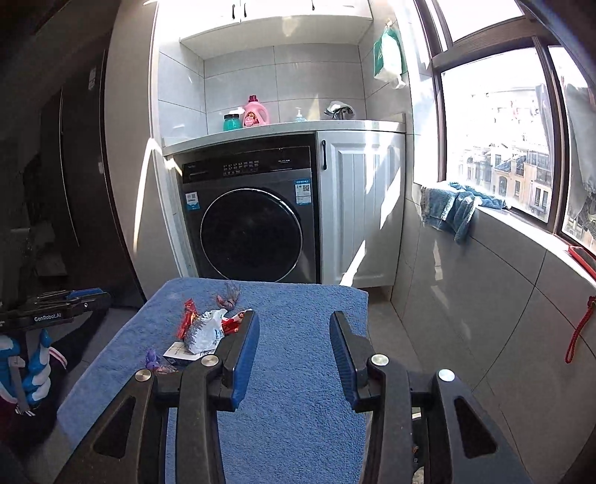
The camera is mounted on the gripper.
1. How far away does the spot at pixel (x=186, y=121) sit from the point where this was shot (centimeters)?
The camera is 106.3 centimeters from the spot at pixel (x=186, y=121).
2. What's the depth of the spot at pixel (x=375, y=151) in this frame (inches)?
About 34.5 inches.
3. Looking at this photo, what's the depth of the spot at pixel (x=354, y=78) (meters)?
Approximately 1.176 meters.
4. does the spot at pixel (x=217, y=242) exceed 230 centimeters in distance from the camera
no
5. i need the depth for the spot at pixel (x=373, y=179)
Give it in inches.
I'd estimate 36.7 inches.
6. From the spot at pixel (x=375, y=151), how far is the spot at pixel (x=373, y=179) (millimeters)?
That's roughly 128 millimeters.
